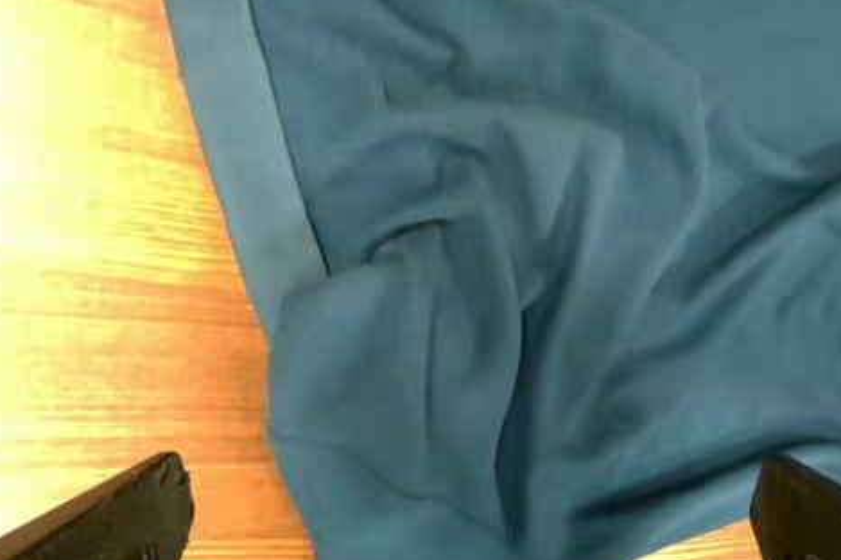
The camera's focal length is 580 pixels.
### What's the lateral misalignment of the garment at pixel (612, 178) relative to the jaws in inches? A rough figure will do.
Right by 3 in

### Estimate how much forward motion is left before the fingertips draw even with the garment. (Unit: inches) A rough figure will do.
Roughly 8 in

